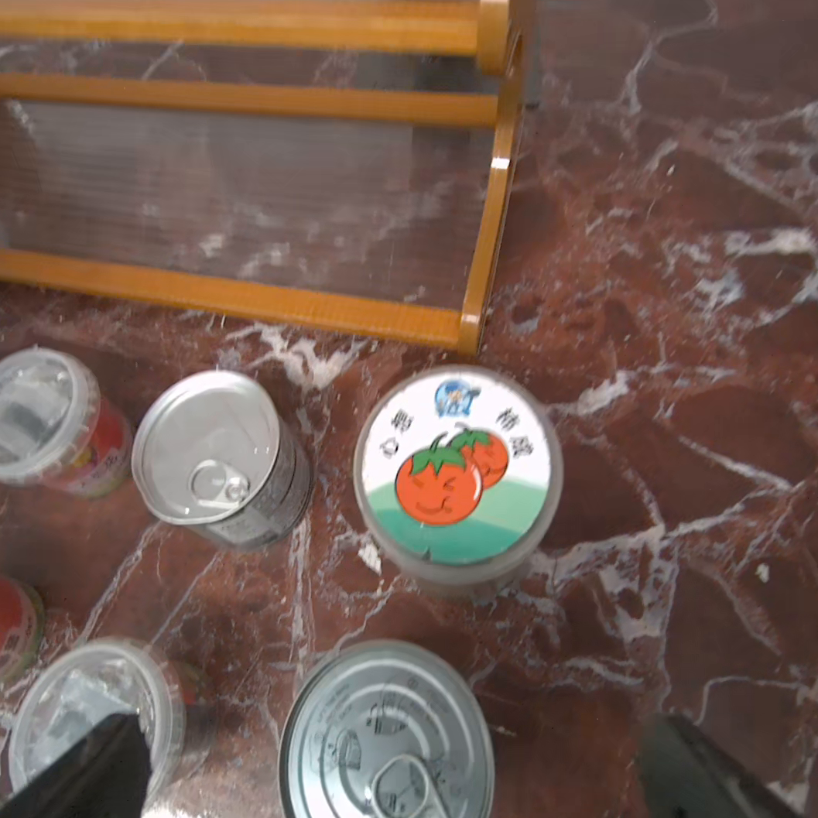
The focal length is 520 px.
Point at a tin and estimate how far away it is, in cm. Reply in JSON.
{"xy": [385, 751], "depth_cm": 18.4}
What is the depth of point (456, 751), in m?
0.180
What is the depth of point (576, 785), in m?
0.239
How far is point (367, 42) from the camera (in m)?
0.202
